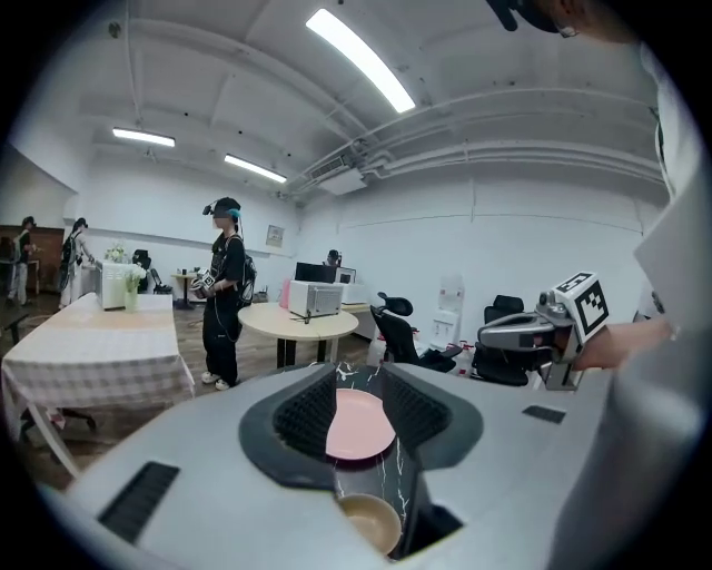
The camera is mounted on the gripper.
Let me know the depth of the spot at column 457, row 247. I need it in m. 1.98 m
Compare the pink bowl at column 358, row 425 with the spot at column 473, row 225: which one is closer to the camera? The pink bowl at column 358, row 425
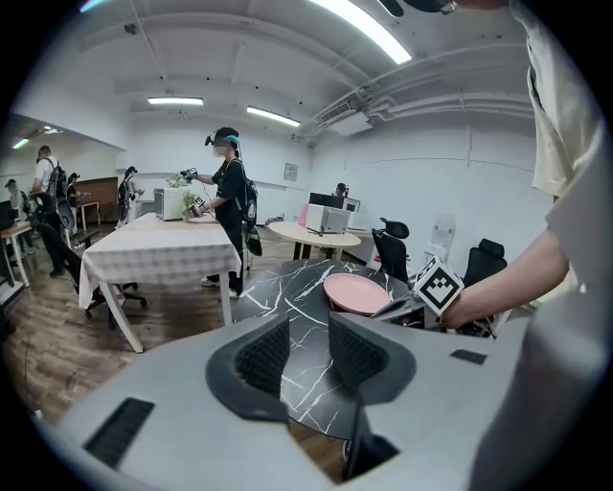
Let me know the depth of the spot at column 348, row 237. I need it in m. 1.50 m
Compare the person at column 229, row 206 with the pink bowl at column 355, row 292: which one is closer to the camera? The pink bowl
